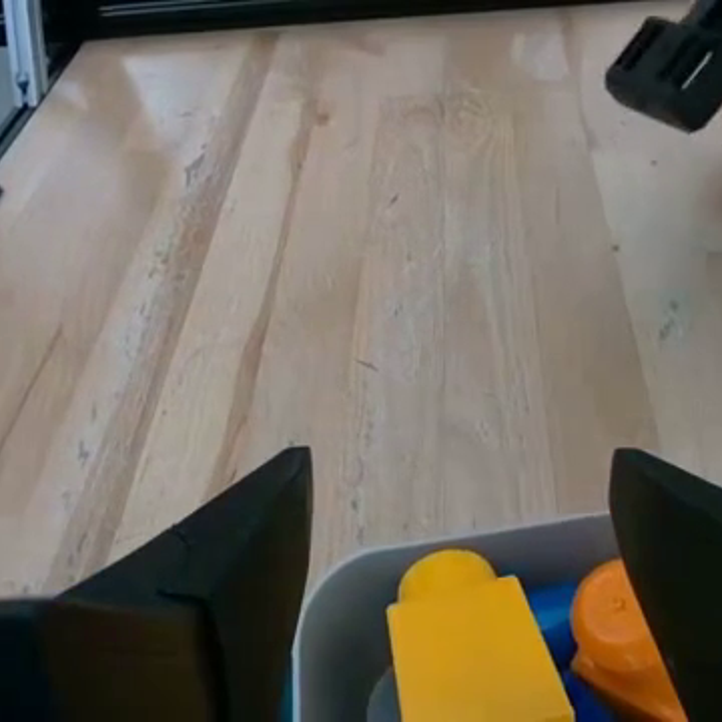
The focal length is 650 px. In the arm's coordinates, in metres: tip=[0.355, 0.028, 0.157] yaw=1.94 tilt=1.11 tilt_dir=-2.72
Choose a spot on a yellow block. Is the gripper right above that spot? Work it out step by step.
Yellow block: at (458, 622)
Where the gripper would land: (474, 597)
Offset right in the picture ~ -0.003 m
Offset up in the picture ~ -0.006 m
Picture right, in the arm's axes = (cos(yaw), sin(yaw)) = (cos(1.94), sin(1.94)) = (-0.361, 0.933)
Picture up, in the arm's axes = (-sin(yaw), cos(yaw)) = (-0.933, -0.361)
Move = offset right * picture right + offset up * picture up = -0.003 * (-0.361, 0.933) + (-0.006) * (-0.933, -0.361) = (0.007, -0.001) m
New position = tip + move = (0.355, 0.028) + (0.007, -0.001) = (0.362, 0.027) m
Distance to move = sqrt(0.007**2 + (-0.001)**2) = 0.007 m
Lined up (within 0.02 m)? 0.007 < 0.02, so yes
